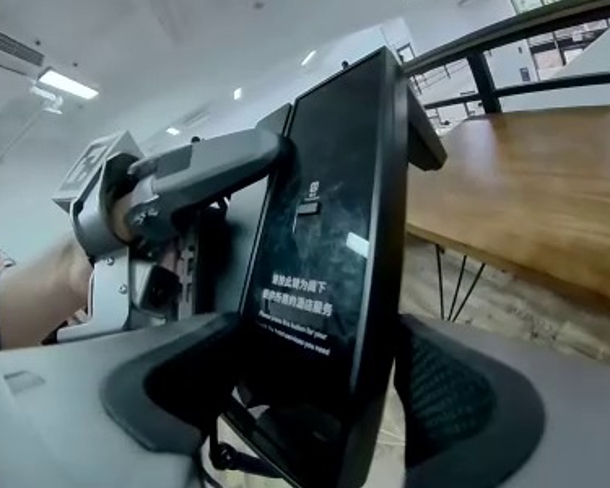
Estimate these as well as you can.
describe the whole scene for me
A gripper's two dark padded fingers reach up from the bottom edge around a glossy black panel with white Chinese and English text. To the left, a bare forearm extends in beside another grey gripper-like device, and a wooden table with thin dark legs is on the right. Behind them is a bright room with white walls, ceiling lights and dark-framed windows.
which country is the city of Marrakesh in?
Marrakesh is in Morocco.
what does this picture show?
A wrist or gripper camera view of a black panel with printed text, held up near a wooden table in a bright indoor space.
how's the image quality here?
Bright but a bit soft, with wide-angle distortion and some glare on glossy surfaces.
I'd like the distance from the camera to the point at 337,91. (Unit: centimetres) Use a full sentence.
The estimated depth of the point at 337,91 from the camera is 11.6 centimeters.
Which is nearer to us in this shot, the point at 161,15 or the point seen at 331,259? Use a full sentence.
Of the point at 161,15 and the point seen at 331,259, nearest the camera position is the point seen at 331,259.
